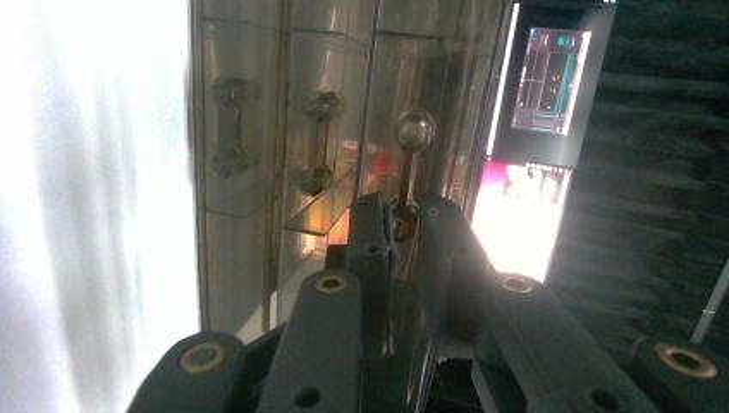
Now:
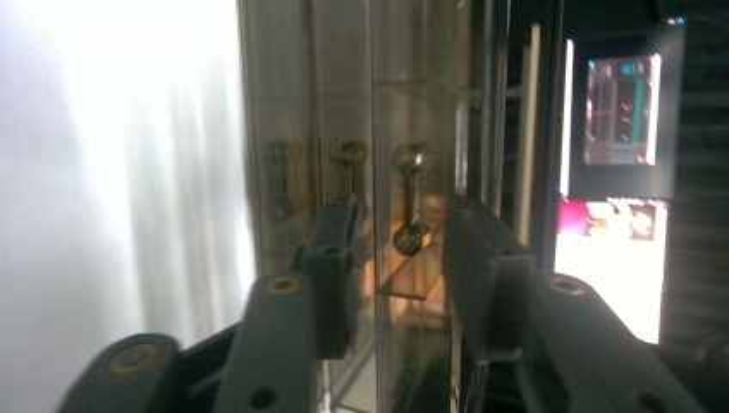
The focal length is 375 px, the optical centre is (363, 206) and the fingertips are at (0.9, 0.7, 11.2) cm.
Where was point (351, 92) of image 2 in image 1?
[337, 31]
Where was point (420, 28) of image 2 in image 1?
out of view
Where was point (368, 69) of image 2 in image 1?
[367, 12]
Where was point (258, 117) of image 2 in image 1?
[208, 43]
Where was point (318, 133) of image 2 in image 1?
[287, 73]
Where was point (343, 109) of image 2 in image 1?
[320, 47]
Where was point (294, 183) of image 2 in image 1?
[250, 130]
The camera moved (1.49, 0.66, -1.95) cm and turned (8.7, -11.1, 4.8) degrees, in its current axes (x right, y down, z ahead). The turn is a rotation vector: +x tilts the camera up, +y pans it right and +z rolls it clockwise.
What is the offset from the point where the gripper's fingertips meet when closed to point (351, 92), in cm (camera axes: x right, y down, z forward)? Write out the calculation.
Match in image 1: (337, 31)
Lens distortion: small
Corrected for the turn = (337, 31) rotated by (-8.7, 11.1, -4.8) degrees = (398, 96)
Shift in x = 398 - 351 = 47 px
Pixels from centre = 398 - 363 = 35 px
Depth = (focal length × move right - pixels from centre × move ahead) / shift = (375 × 1.49 - 35 × (-1.95)) / 47 = (558.75 - (-68.25)) / 47 = 627 / 47 = 13.3 cm
Right of the camera = (x - centre x) × depth / focal length = (351 - 363) × 13.3 / 375 = -0.4 cm
Down from the camera = (y - centre y) × depth / focal length = (92 - 206) × 13.3 / 375 = -4.0 cm
Offset = (right, down, depth) - fingertips = (-0.4, -4.0, 13.3) - (0.9, 0.7, 11.2) = (-1.3, -4.7, 2.1) cm
Between the fingers? no
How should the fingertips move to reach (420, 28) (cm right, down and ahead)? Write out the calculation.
Match in image 1: out of view, so can't triangulate
Depth ≈ 10.6 cm
Right of the camera = (x - centre x) × depth / focal length = (420 - 363) × 10.6 / 375 = 1.6 cm
Down from the camera = (y - centre y) × depth / focal length = (28 - 206) × 10.6 / 375 = -5.0 cm
Offset = (right, down, depth) - fingertips = (1.6, -5.0, 10.6) - (0.9, 0.7, 11.2) = (0.7, -5.7, -0.6) cm
Between the fingers? no
